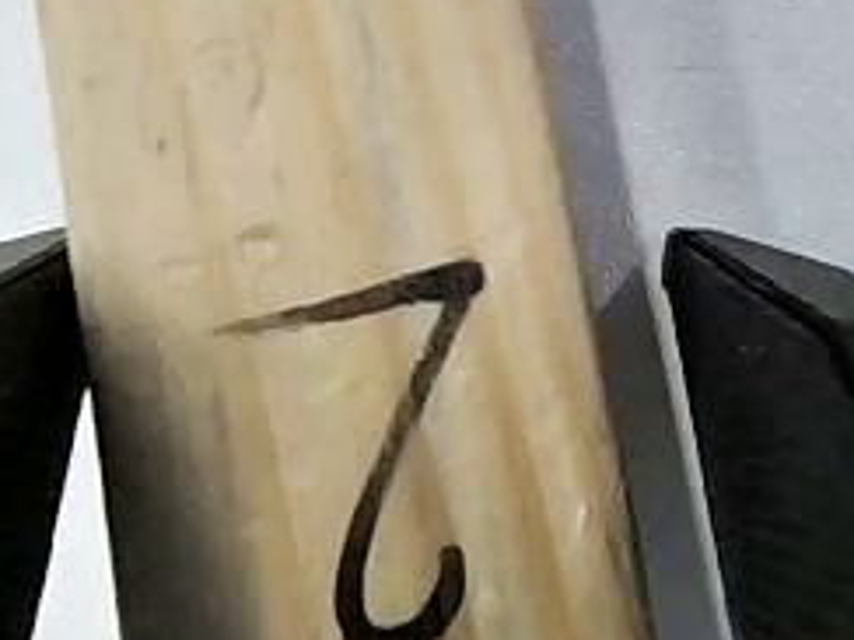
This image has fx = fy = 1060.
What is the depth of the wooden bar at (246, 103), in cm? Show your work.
True span ≈ 3.8 cm
Opposite edges: (61, 129), (532, 65)
Span in pixels = √((532 - 61)² + (129 - 65)²) = 475 px
Depth = focal length · true span / span in pixels = 1060 · 3.8 / 475 = 8.5 cm
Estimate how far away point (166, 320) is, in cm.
8.2
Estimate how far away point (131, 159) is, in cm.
8.3
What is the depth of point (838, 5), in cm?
11.2
